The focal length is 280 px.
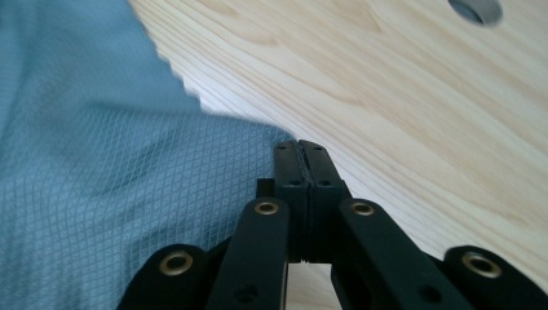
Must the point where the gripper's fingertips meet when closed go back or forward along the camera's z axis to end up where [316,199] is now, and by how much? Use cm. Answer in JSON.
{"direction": "back", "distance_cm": 4.1}

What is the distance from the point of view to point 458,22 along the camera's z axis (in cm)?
21.1

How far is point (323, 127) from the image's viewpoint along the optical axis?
158 millimetres

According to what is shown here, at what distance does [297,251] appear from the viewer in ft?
0.25

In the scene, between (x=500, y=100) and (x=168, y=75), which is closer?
(x=168, y=75)

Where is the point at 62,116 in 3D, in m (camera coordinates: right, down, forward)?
(-0.089, -0.016, 0.117)

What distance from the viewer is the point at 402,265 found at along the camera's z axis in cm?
5.3

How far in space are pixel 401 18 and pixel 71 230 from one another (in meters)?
0.23

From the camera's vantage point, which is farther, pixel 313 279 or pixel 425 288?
pixel 313 279

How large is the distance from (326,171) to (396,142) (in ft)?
0.33

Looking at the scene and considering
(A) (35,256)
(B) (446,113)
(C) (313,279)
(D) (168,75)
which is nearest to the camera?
(A) (35,256)

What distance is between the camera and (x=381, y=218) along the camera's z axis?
0.07m

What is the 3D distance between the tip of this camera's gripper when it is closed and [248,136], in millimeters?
24

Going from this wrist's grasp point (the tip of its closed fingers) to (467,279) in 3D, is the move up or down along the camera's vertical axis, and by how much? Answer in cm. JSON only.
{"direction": "down", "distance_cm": 1.8}

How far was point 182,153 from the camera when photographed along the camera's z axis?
0.10 m

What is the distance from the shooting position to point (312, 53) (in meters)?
0.18

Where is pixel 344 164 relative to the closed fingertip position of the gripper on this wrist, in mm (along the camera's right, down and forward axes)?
(29, -1, 39)

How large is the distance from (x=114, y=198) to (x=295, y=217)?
0.06m

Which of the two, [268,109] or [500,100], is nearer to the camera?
[268,109]

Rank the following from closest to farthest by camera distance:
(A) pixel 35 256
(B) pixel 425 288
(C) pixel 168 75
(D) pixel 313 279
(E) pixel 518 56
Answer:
(B) pixel 425 288, (A) pixel 35 256, (D) pixel 313 279, (C) pixel 168 75, (E) pixel 518 56

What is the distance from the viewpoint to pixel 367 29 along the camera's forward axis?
0.630 feet

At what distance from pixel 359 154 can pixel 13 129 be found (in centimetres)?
16.9

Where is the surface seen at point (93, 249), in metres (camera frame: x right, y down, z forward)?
(-0.056, 0.030, 0.088)

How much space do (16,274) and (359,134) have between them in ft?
0.51

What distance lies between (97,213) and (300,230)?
0.07 metres

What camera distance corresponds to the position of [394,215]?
0.15m

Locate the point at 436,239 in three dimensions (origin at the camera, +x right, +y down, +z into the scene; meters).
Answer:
(0.085, 0.044, 0.145)
